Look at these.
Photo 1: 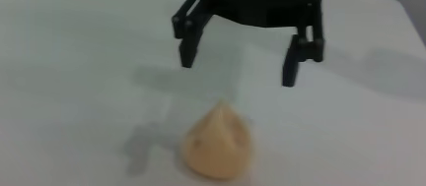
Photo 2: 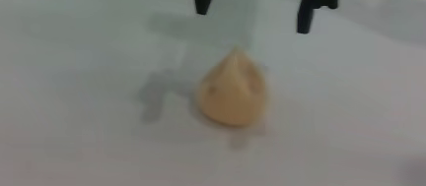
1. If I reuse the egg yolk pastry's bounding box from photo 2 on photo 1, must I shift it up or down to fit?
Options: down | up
down
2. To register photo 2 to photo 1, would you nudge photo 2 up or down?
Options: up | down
down
